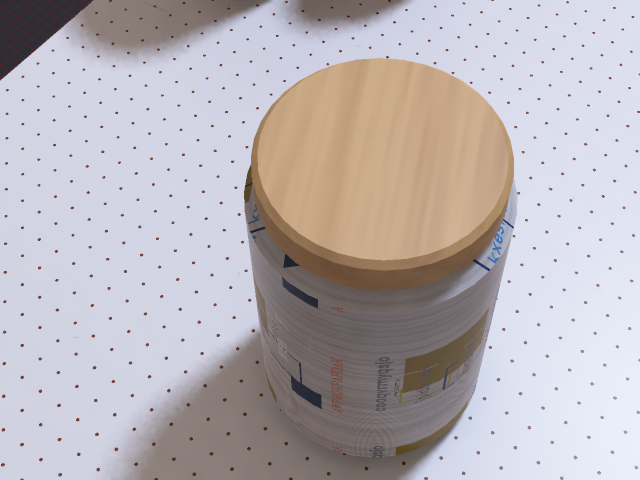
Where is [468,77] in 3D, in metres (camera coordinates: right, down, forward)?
(0.068, -0.074, 0.514)

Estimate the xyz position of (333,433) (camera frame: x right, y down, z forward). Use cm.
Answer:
(0.5, 6.9, 39.8)

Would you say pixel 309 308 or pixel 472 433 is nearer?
pixel 309 308

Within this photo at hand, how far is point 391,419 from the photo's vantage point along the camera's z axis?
1.252 ft

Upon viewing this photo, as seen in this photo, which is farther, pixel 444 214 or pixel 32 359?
pixel 32 359

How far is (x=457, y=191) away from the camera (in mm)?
315

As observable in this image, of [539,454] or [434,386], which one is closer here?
[434,386]

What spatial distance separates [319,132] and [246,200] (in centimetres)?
3.1

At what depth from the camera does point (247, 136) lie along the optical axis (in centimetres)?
49.8

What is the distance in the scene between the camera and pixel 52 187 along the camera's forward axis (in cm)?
48.4

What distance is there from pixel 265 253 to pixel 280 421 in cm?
11.6

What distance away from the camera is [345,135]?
12.85 inches

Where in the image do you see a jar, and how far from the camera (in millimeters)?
(378, 250), 305 millimeters

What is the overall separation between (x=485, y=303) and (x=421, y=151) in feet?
0.179

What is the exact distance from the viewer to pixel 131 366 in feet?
1.436

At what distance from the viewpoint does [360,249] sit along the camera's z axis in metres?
0.305

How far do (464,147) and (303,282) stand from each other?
6.1 cm

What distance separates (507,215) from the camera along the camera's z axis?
33.1cm
